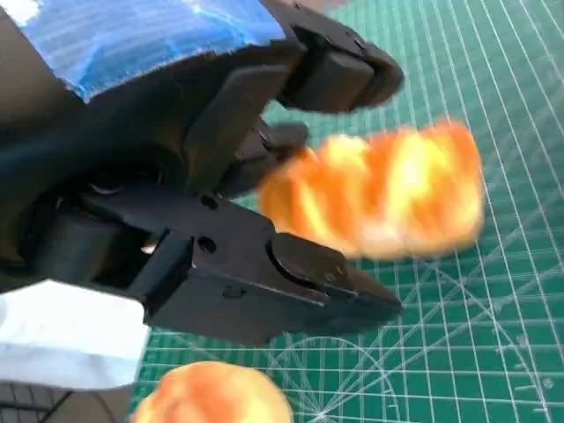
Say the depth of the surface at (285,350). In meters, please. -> 0.182
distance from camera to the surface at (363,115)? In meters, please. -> 0.241
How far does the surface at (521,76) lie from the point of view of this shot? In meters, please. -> 0.197
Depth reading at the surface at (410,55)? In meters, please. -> 0.251
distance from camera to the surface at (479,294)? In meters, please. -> 0.151
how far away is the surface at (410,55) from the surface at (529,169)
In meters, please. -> 0.128
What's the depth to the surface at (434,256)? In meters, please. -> 0.169
